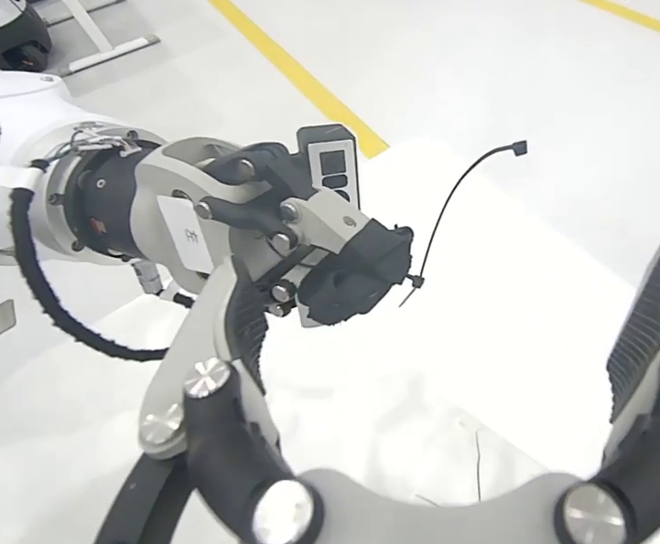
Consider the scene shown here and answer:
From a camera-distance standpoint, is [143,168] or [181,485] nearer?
[181,485]

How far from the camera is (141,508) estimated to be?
0.275 feet

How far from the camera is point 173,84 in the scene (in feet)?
7.398

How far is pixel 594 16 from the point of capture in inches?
65.51

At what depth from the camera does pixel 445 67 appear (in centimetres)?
177.8

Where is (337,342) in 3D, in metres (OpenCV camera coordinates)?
(0.015, 0.073, 0.459)

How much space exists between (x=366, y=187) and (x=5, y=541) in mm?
476

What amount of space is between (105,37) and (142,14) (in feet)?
1.508

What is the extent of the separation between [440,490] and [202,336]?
1.092ft

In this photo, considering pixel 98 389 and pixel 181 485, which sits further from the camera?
pixel 98 389

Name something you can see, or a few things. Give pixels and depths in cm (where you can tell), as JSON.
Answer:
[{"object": "black zip tie", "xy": [446, 203]}, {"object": "thin dark strand", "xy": [478, 450]}, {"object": "table", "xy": [554, 326], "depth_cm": 39.5}]

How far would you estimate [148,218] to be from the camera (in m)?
0.208

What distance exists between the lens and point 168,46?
2495 mm

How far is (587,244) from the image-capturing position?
1.124 m

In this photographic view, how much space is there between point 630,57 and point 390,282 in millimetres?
2084

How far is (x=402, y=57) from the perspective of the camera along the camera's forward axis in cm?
189.9

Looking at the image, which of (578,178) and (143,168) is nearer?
(143,168)

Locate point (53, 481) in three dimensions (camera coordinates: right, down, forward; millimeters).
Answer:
(-233, 183, 476)
